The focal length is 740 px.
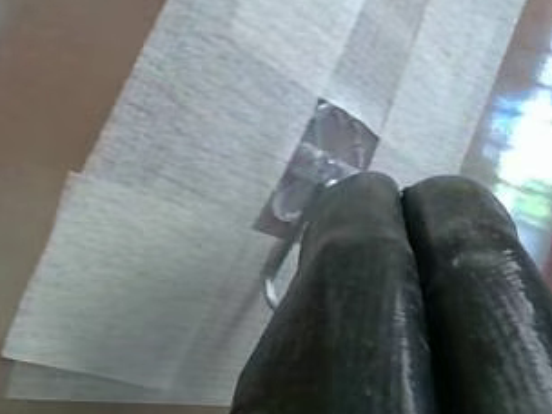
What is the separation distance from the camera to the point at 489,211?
96 millimetres

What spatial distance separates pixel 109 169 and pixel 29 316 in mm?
23

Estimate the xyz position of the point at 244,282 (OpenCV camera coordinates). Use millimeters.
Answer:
(-5, 13, 128)

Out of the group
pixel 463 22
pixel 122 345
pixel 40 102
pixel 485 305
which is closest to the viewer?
pixel 485 305

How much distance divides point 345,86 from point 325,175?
0.016m

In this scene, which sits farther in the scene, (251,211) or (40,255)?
(251,211)

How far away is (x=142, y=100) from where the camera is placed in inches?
4.00

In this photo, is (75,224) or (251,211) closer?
(75,224)

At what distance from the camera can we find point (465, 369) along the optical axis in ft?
0.202

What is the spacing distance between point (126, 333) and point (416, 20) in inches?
2.99

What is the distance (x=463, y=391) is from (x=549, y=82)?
139 mm

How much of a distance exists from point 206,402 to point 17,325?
4.3 cm

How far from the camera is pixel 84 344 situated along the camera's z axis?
0.109 meters

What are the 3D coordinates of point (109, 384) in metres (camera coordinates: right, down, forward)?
(-0.025, 0.027, 0.115)

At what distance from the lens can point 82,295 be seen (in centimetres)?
10.6

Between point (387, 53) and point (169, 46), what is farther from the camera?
point (387, 53)

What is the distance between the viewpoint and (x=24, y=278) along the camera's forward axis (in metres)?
0.098

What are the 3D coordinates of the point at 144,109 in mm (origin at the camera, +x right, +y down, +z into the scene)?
(-18, -13, 102)

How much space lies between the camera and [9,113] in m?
0.089

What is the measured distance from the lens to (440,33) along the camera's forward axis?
141mm

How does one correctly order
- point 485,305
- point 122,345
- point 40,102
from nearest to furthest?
point 485,305
point 40,102
point 122,345

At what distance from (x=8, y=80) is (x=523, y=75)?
0.406 ft

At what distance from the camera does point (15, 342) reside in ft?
0.332
